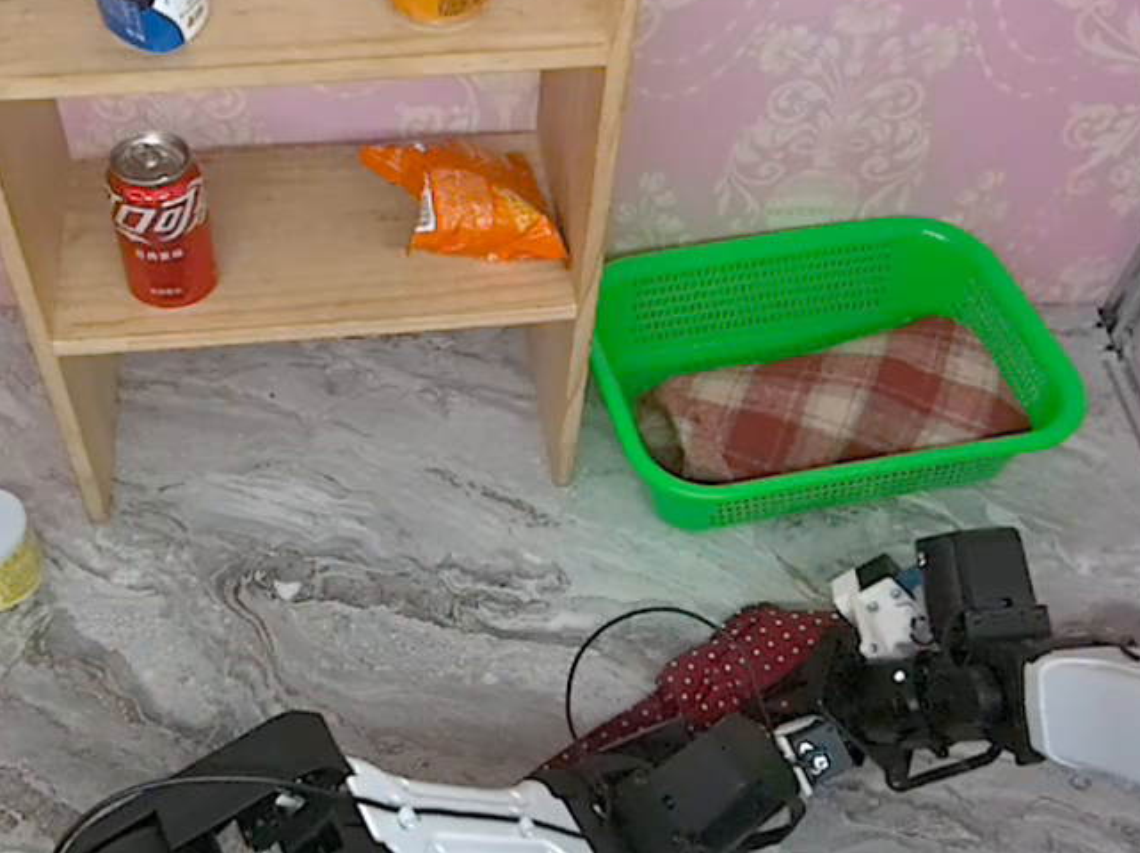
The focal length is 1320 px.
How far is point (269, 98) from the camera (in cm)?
107.9
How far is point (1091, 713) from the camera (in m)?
0.65
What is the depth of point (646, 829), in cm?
72.1
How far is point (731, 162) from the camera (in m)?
1.13
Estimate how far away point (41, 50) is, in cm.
77.3
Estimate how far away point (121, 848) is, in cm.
52.7
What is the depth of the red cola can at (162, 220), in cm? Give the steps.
Edges: (146, 133), (177, 306)
Physical size ≈ 12.1 cm
Size in pixels = √((177 - 146)² + (306 - 133)²) = 176 px
Depth = focal length × physical size / size in pixels = 1320 × 12.1 / 176 = 90.8 cm
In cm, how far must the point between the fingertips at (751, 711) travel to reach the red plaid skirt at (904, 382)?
31.3
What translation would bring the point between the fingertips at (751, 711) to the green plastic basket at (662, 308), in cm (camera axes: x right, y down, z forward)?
-2.4, -31.2, 22.5
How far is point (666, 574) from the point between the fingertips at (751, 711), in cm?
14.2
